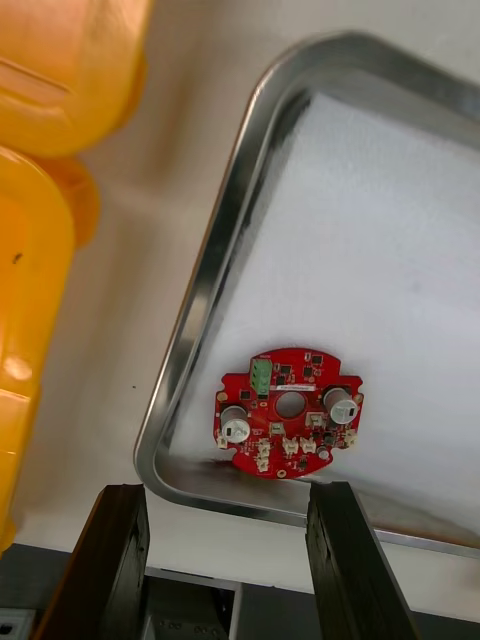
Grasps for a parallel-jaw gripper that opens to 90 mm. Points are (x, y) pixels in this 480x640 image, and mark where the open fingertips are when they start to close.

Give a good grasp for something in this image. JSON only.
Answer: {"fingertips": [[334, 469], [349, 367]]}

